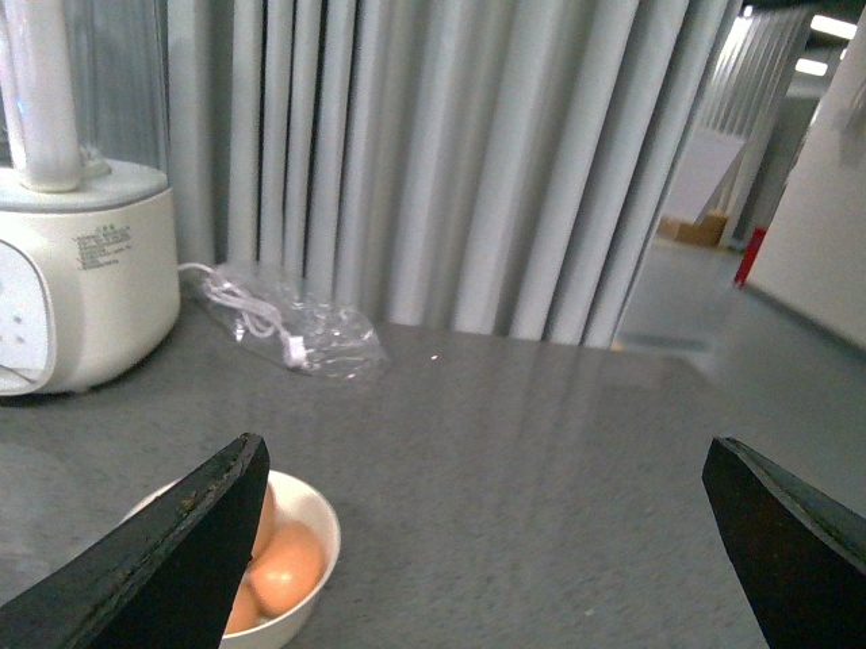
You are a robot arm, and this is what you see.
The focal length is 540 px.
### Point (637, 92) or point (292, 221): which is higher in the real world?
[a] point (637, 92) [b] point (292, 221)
[a]

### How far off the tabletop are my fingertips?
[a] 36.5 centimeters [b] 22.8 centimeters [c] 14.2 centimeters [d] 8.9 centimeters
[b]

